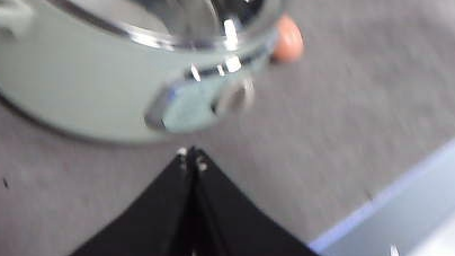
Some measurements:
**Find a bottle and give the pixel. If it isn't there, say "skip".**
skip

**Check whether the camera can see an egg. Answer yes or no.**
yes

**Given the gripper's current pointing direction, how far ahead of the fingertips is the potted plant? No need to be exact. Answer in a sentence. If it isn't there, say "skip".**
skip

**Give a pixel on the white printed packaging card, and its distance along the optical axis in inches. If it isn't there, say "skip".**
skip

